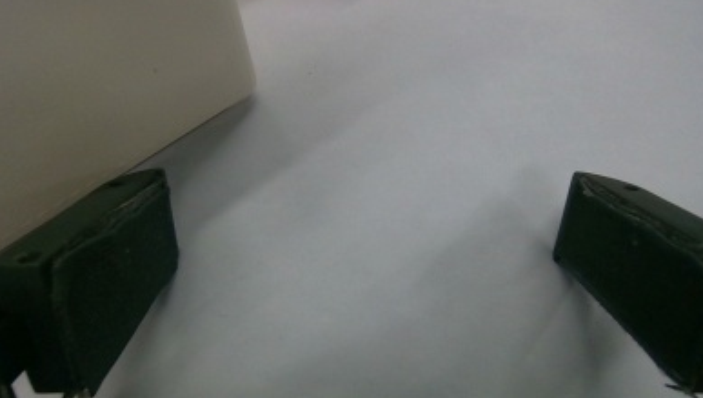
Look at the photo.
What's the range from the camera to point (x=344, y=19)?
Answer:
4.9 in
What's the range from the camera to point (x=327, y=157)?
Answer:
4.1 in
What's the range from the camera to point (x=480, y=168)?
Answer:
4.2 in
What's the range from the camera to point (x=195, y=35)?
Answer:
3.3 in
What's the range from the camera to point (x=553, y=80)?
Answer:
4.7 in
What's the range from the camera to point (x=382, y=340)?
Answer:
3.4 in
